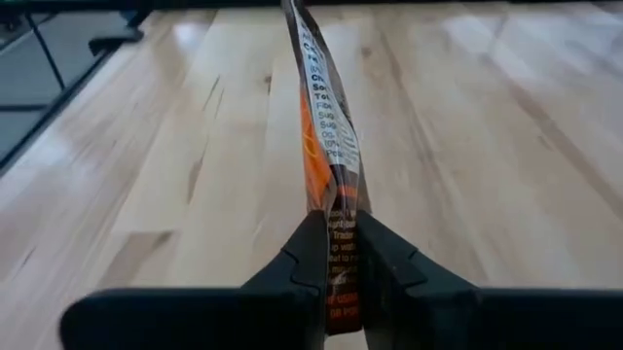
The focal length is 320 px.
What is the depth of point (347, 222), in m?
0.09
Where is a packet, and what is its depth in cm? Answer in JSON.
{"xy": [334, 166], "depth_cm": 9.9}
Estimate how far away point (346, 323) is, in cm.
8.3
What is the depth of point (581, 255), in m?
0.17
